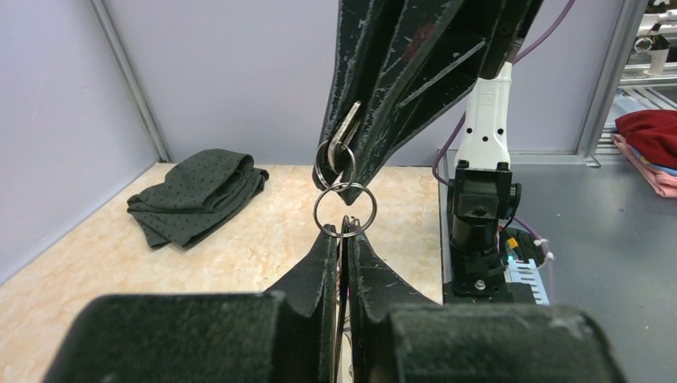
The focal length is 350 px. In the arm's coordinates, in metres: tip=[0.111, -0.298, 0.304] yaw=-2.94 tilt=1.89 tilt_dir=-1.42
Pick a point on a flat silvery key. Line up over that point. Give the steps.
Flat silvery key: pixel (349, 126)
Where the gripper would land: below the image
Error right in the image ≈ 0.009 m
Error up in the image ≈ -0.011 m (as if seen from straight overhead; perspective puts the point's pixel above the landing spot)
Image right, in the arm's axes = (cos(yaw), sin(yaw)) = (cos(-2.94), sin(-2.94)) = (-0.980, -0.200)
Image up, in the arm's axes = (-sin(yaw), cos(yaw)) = (0.200, -0.980)
Move = error right × image right + error up × image up = 0.009 × (-0.980, -0.200) + (-0.011) × (0.200, -0.980) = (-0.011, 0.009) m
Goal = tip + move = (0.111, -0.298) + (-0.011, 0.009) = (0.100, -0.289) m
Length of the move = √((-0.011)² + 0.009²) = 0.014 m
Lined up before the move (within 0.02 m)? 0.014 < 0.02, so yes
